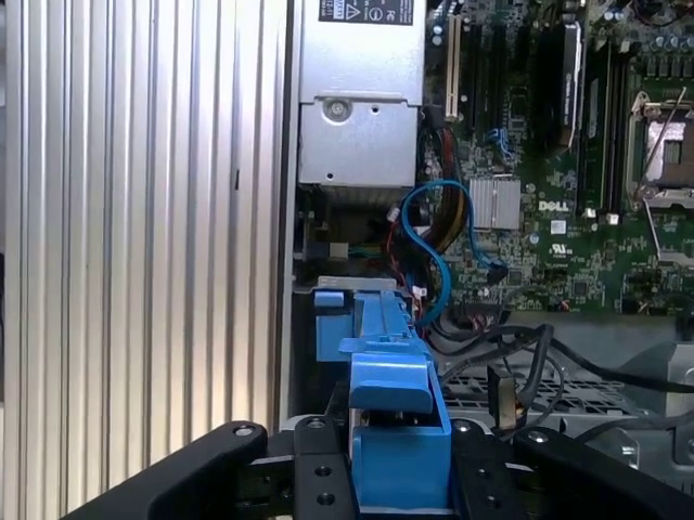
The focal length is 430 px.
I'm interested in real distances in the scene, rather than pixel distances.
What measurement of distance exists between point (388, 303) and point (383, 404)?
0.336 feet

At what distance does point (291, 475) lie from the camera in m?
0.103

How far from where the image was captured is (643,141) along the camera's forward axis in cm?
36.5

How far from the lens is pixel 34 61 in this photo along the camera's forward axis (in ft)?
1.293

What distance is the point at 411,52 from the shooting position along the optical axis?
0.744 feet

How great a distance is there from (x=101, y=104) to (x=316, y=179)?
0.942 feet

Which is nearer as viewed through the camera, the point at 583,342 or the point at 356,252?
the point at 356,252

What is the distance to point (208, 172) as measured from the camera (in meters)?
0.397

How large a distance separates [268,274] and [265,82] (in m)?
0.178

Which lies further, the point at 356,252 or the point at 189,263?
the point at 189,263

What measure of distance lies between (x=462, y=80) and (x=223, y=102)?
0.706ft

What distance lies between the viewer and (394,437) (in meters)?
0.102

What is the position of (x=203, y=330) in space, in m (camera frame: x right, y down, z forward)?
(-0.137, 0.062, 0.405)

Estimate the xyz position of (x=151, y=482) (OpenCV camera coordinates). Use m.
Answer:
(-0.040, 0.044, 0.086)

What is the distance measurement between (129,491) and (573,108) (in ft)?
1.089

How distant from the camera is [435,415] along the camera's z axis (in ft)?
0.359

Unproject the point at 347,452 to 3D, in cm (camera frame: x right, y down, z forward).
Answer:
(0.0, 4.5, 10.2)

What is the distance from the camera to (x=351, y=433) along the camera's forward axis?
10.6 centimetres

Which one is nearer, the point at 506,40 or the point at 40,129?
the point at 506,40

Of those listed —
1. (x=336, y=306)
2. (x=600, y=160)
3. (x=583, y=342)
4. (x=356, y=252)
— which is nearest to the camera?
(x=336, y=306)

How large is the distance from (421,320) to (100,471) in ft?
1.165

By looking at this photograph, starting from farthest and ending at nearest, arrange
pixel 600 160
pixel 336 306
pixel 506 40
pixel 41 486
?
pixel 41 486
pixel 506 40
pixel 600 160
pixel 336 306

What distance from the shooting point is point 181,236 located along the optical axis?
1.311ft
